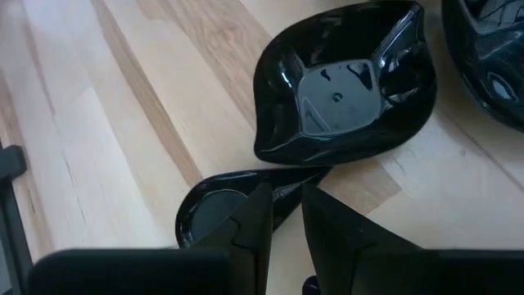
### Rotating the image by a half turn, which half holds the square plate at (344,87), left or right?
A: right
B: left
B

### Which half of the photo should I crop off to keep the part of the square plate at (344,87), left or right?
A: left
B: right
A

